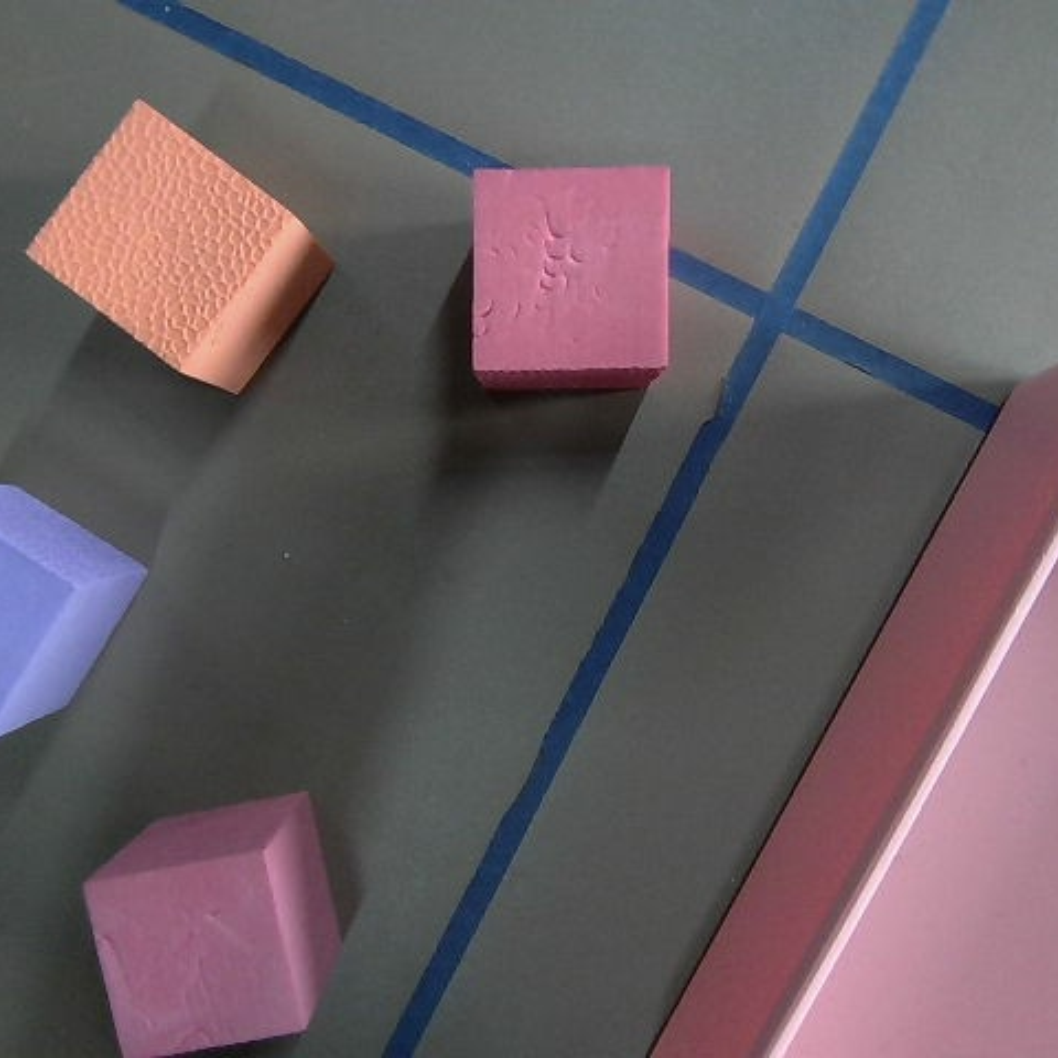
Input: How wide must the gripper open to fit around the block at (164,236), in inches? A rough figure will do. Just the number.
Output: 3
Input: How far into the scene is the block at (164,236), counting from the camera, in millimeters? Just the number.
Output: 311
